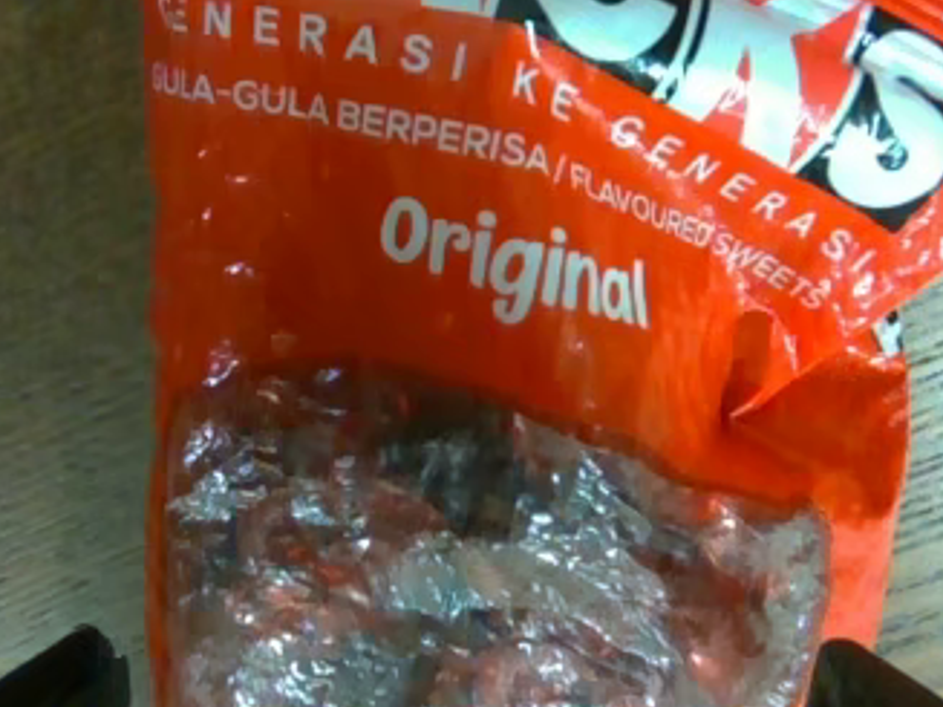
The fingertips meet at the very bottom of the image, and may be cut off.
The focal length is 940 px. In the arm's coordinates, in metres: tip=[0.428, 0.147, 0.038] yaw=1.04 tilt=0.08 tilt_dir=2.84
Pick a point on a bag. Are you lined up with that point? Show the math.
Bag: at (618, 88)
Where the gripper would land: (459, 619)
Offset right in the image ~ 0.015 m
Offset up in the image ~ 0.057 m
Image right, in the arm's axes = (cos(yaw), sin(yaw)) = (cos(1.04), sin(1.04)) = (0.506, 0.862)
Image up, in the arm's axes = (-sin(yaw), cos(yaw)) = (-0.862, 0.506)
Move = offset right * image right + offset up * image up = 0.015 * (0.506, 0.862) + 0.057 * (-0.862, 0.506) = (-0.042, 0.042) m
Target = tip + move = (0.428, 0.147) + (-0.042, 0.042) = (0.386, 0.189) m
Distance to move = sqrt((-0.042)**2 + 0.042**2) = 0.059 m
Lined up (within 0.02 m)? 0.059 >= 0.02, so no
